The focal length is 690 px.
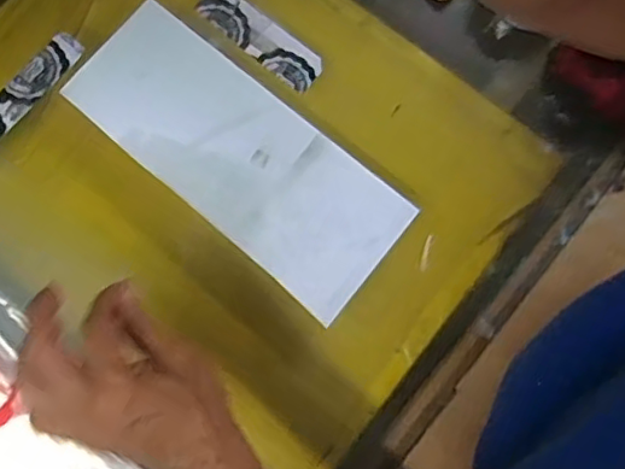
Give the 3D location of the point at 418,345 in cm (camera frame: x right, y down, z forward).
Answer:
(8.8, 9.2, 61.7)

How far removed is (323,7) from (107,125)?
0.23 metres

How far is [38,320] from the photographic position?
405 mm

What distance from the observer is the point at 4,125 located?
0.55 m

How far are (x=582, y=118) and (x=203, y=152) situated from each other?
0.32 m

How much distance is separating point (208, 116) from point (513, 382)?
30.3 centimetres

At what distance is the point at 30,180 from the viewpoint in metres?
0.57

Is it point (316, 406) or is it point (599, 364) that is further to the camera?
point (316, 406)

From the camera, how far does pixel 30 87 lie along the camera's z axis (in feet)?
1.82

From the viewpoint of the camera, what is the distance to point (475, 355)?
0.58m

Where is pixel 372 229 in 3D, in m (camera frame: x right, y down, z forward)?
(0.047, -0.005, 0.575)

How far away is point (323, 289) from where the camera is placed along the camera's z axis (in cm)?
56.0

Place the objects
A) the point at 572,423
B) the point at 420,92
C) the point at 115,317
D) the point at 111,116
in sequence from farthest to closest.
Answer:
the point at 420,92, the point at 111,116, the point at 115,317, the point at 572,423

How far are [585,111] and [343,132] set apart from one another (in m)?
0.20

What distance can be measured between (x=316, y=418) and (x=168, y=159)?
245 mm

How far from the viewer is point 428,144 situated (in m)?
0.62

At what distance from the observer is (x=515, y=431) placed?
428mm

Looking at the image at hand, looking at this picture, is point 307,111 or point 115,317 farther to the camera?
point 307,111

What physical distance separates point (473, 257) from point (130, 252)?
0.979ft

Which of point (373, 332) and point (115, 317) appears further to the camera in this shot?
point (373, 332)

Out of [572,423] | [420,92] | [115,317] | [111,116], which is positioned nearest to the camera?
[572,423]

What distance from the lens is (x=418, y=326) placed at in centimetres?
61.9

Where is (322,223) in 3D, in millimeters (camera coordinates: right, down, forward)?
(7, -10, 574)
